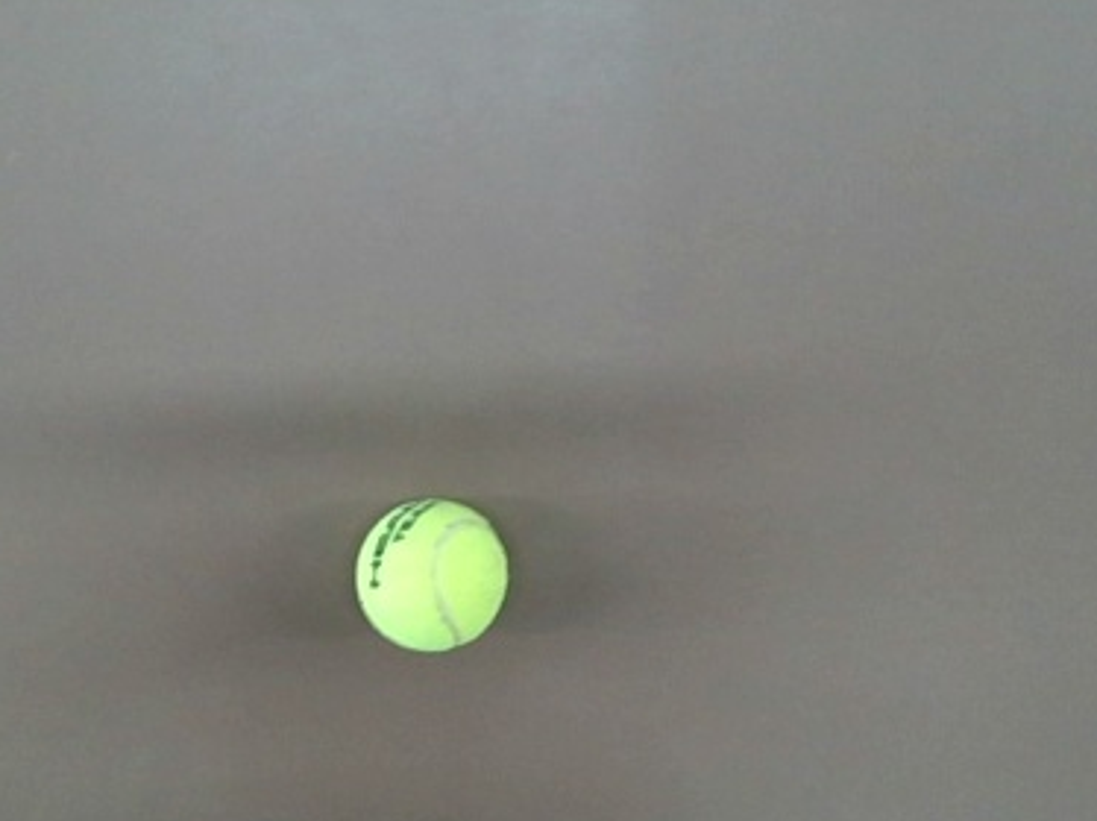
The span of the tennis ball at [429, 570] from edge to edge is 0.064 meters.
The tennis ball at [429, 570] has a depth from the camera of 0.471 meters.
